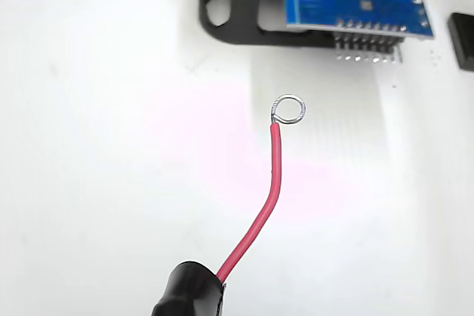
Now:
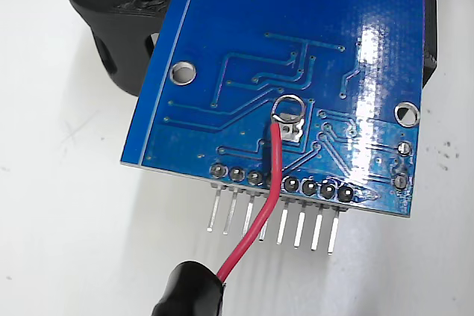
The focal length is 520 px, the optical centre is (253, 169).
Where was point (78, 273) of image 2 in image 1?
[218, 152]
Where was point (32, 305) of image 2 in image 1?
[183, 182]
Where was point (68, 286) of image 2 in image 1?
[212, 162]
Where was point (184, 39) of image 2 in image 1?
out of view
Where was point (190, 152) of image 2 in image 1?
[319, 20]
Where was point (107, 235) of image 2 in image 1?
[235, 124]
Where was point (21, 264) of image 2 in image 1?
[168, 157]
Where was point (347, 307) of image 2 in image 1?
[402, 142]
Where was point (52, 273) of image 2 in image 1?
[197, 157]
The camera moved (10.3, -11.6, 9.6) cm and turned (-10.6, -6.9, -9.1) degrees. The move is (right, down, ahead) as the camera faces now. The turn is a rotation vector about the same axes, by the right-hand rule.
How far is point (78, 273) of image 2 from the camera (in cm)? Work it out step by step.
In image 1: (218, 152)
Lens distortion: too large to triangulate
Depth ≈ 21.7 cm
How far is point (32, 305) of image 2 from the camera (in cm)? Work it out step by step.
In image 1: (183, 182)
Lens distortion: too large to triangulate
Depth ≈ 21.2 cm
